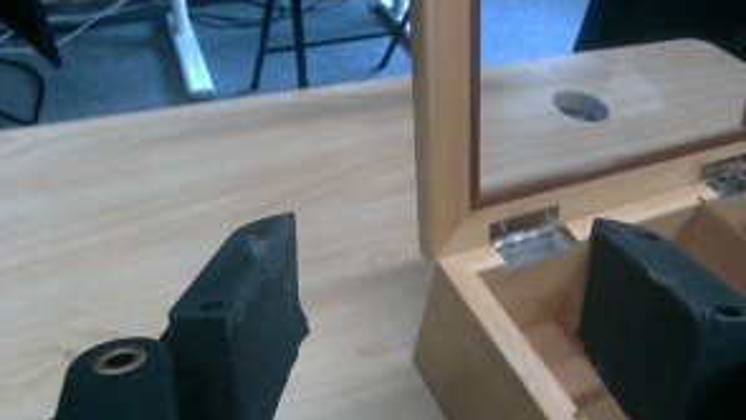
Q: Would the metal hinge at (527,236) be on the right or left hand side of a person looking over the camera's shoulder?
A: right
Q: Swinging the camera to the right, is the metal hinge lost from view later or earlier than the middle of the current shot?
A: later
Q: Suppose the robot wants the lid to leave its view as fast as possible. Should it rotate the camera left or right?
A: left
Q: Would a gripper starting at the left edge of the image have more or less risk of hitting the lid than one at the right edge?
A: less
